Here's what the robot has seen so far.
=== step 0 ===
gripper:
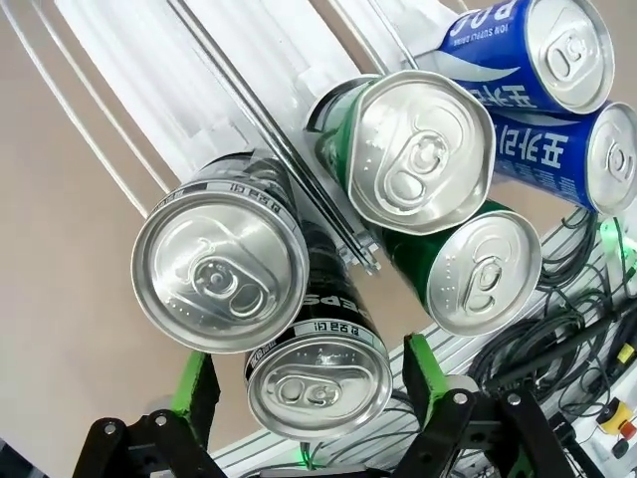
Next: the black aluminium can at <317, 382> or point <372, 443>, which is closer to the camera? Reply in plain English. Of the black aluminium can at <317, 382> and point <372, 443>, the shallower in depth is the black aluminium can at <317, 382>.
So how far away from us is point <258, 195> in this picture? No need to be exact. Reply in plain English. Point <258, 195> is at a depth of 4 inches.
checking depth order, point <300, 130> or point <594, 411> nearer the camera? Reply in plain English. Out of point <300, 130> and point <594, 411>, closest to the camera is point <300, 130>.
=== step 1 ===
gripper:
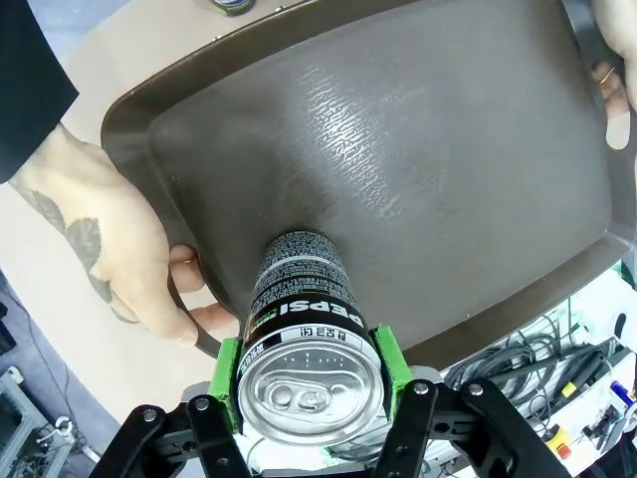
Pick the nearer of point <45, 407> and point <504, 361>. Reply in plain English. Between point <504, 361> and point <45, 407>, the nearer to the camera turns out to be point <504, 361>.
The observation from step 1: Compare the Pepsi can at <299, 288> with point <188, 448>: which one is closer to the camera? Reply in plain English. Comparing the Pepsi can at <299, 288> with point <188, 448>, the nearer to the camera is point <188, 448>.
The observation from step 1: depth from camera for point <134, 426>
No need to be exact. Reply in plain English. Relative to the camera, point <134, 426> sits at a depth of 4 inches.
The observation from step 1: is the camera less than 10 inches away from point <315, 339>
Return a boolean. true
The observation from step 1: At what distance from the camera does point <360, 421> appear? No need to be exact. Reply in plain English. Point <360, 421> is at a depth of 5 inches.
